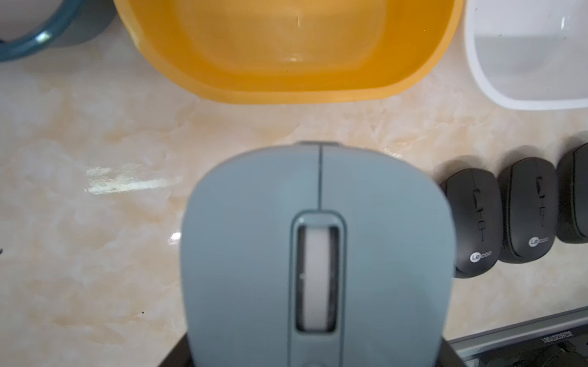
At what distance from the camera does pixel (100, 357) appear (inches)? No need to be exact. 10in.
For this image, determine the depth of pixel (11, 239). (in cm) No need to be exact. 20cm.
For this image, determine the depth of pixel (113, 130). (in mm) 189mm.
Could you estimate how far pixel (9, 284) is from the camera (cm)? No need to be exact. 21cm.
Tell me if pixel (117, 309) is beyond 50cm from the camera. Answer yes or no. No.
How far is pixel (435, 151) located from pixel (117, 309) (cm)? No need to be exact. 28cm.
